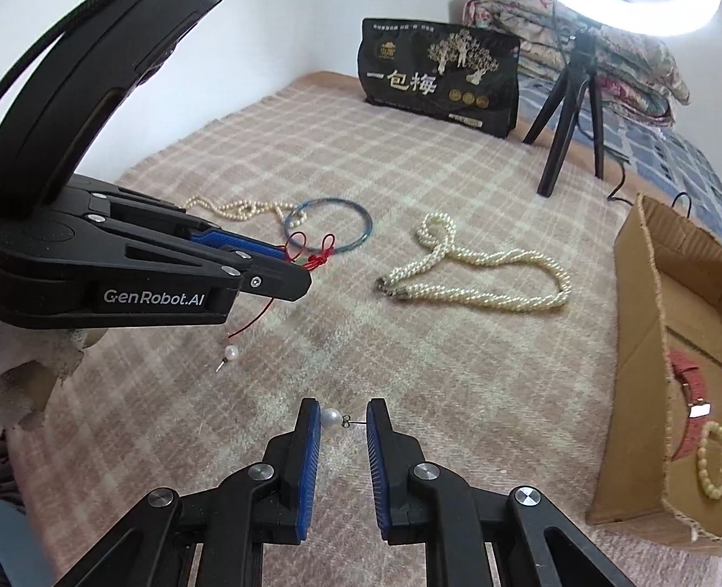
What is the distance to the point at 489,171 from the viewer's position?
1.046 feet

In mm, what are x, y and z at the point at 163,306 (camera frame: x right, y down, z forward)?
(-55, 3, 81)

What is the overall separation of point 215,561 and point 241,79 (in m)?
0.620

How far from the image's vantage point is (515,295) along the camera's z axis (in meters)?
0.212

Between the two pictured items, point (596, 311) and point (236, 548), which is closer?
point (236, 548)

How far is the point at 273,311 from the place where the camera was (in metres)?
0.210

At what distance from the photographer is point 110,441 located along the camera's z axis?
0.152 m

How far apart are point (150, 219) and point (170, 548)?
0.434 ft

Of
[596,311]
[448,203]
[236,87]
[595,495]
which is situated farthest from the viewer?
[236,87]

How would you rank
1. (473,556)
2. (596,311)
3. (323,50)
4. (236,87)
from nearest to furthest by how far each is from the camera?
(473,556) < (596,311) < (236,87) < (323,50)

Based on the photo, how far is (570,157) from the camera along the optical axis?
0.360m

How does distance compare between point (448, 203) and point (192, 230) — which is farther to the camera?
point (448, 203)

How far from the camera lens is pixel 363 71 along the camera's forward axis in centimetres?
42.3

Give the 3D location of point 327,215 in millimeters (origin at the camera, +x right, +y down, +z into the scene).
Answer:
(-27, -65, 272)

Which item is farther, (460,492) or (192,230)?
(192,230)

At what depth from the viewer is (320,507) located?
134 mm

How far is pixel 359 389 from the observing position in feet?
0.568

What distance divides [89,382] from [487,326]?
284 millimetres

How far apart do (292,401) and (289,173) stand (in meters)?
0.237

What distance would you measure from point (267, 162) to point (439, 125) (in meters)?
0.229

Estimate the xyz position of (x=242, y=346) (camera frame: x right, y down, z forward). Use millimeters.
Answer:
(-73, 32, 194)

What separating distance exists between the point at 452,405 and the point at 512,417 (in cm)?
3.5

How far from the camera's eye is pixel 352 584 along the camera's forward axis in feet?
0.354
